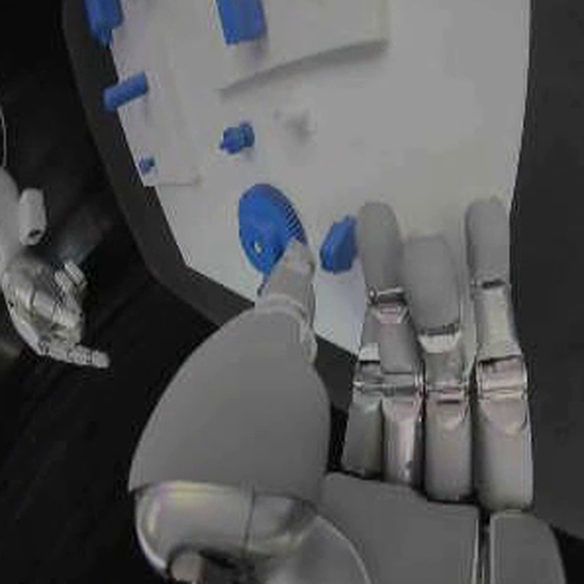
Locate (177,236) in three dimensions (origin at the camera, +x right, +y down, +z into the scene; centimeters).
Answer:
(-14.6, -5.8, 33.0)

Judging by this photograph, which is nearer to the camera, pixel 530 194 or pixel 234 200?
pixel 530 194

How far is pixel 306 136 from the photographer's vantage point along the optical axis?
0.141 metres

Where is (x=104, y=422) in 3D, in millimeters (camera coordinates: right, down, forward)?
(-727, 367, 853)

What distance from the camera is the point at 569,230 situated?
0.074 meters

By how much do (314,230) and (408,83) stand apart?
3.72 inches

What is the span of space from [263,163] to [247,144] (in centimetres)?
1.5

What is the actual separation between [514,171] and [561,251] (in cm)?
3.8

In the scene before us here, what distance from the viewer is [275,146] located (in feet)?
0.527

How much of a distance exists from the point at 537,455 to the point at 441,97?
19.6 centimetres

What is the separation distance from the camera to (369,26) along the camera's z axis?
87mm

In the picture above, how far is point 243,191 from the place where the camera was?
0.205 metres

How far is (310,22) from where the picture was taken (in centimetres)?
9.9

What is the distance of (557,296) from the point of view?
8.8cm

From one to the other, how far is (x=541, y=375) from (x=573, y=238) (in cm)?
7.3

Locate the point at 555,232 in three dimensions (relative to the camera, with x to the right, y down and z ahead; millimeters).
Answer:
(112, -25, 79)

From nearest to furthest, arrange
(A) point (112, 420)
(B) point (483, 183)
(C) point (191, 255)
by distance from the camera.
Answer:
1. (B) point (483, 183)
2. (C) point (191, 255)
3. (A) point (112, 420)

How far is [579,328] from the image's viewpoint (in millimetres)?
82

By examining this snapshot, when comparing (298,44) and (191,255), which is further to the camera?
(191,255)

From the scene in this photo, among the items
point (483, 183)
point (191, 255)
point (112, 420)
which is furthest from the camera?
point (112, 420)

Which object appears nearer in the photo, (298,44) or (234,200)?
(298,44)

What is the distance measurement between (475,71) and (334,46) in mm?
58

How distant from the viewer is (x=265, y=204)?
177mm
